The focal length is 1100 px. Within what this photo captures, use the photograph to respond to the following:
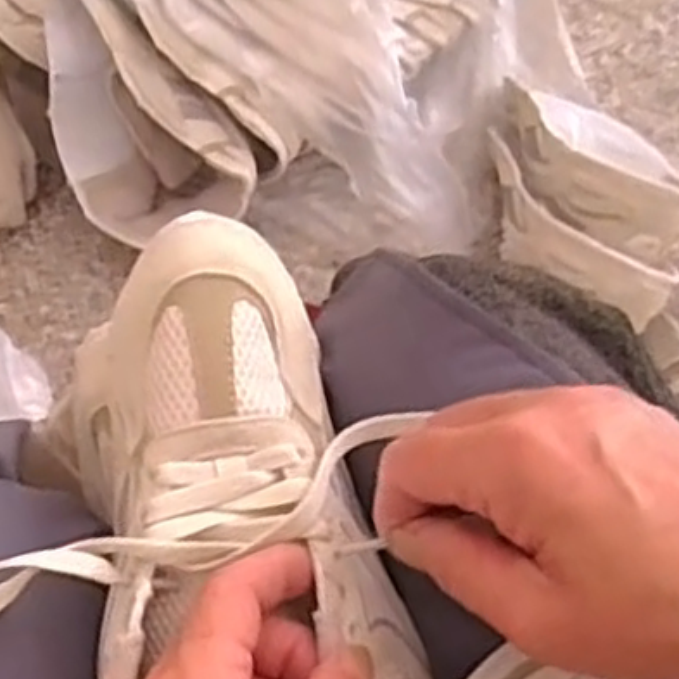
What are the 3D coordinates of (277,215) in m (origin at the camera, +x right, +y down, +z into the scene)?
(-0.051, -0.102, 0.900)

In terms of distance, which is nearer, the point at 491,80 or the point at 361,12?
the point at 361,12

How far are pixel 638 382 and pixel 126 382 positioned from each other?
0.593ft

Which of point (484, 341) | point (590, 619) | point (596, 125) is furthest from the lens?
point (596, 125)

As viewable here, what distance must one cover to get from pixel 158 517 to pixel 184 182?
23.04 inches

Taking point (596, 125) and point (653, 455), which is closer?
point (653, 455)

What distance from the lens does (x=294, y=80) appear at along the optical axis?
819mm

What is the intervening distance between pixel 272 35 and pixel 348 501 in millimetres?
526

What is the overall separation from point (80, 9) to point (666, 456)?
629 mm

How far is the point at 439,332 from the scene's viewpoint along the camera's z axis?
383 millimetres

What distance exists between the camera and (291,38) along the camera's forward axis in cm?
81.8

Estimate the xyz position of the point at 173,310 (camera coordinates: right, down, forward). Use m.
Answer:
(-0.056, -0.010, 0.368)

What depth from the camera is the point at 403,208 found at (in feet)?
2.605

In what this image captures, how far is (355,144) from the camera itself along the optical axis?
778 mm

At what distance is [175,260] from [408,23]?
55.8 cm

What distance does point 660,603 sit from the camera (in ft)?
0.915

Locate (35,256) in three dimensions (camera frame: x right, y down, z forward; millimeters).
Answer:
(-252, -69, 896)

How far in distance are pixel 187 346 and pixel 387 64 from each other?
0.441 meters

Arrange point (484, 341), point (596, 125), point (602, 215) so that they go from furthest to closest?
point (596, 125), point (602, 215), point (484, 341)

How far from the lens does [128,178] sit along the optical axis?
86.7 cm

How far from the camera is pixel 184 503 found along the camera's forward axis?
0.352 m

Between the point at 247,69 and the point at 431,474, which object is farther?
the point at 247,69

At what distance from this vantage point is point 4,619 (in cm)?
34.3
